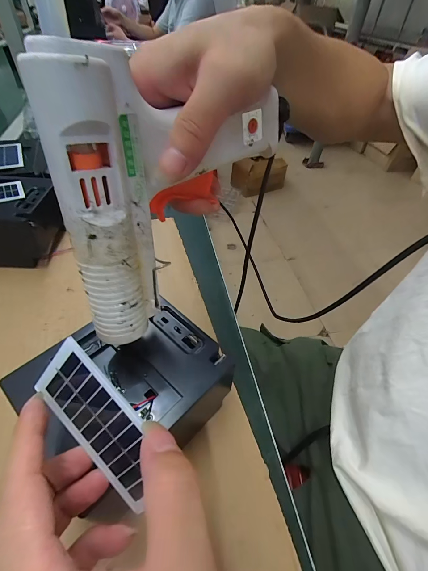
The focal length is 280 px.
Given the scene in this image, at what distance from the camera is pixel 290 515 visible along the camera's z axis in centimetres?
22.3

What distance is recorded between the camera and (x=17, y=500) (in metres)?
0.107

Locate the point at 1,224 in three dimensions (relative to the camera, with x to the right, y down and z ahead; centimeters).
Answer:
(-25.9, -7.4, 34.0)

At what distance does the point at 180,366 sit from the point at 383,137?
0.362 metres

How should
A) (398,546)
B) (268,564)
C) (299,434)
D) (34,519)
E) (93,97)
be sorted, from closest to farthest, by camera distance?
(34,519), (93,97), (268,564), (398,546), (299,434)

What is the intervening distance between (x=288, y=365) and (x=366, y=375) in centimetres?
14.9

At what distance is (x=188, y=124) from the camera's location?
6.02 inches

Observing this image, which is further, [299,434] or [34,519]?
[299,434]

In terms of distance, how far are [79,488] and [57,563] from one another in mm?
61

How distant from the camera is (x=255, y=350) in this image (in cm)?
53.6

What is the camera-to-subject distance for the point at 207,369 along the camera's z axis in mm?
222

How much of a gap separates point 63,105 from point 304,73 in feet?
0.671

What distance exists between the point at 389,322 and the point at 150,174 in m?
0.327

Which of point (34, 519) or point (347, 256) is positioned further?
point (347, 256)

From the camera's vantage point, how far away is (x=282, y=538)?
210 mm

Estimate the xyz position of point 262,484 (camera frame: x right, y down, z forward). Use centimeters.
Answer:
(4.0, 16.7, 23.4)

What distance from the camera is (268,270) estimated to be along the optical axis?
145.5 centimetres

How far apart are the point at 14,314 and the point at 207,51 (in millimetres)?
339

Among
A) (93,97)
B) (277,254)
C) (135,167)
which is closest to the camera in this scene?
(93,97)

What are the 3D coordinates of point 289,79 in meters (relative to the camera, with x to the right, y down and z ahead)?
(0.061, -0.166, 0.225)

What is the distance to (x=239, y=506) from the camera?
224 mm

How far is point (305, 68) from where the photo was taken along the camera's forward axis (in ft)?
0.749

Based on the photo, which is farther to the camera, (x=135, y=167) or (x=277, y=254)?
(x=277, y=254)
